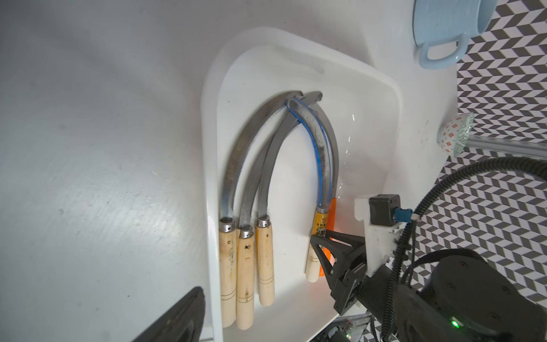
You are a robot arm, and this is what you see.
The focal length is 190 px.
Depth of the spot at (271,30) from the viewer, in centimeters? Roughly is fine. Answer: 12 cm
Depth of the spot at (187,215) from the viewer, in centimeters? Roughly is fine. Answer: 20 cm
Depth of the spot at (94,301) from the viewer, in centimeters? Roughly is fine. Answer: 17 cm
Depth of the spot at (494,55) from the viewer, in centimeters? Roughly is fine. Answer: 44 cm
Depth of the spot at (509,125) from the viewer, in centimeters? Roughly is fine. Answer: 58 cm
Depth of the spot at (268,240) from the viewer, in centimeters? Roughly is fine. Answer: 26 cm
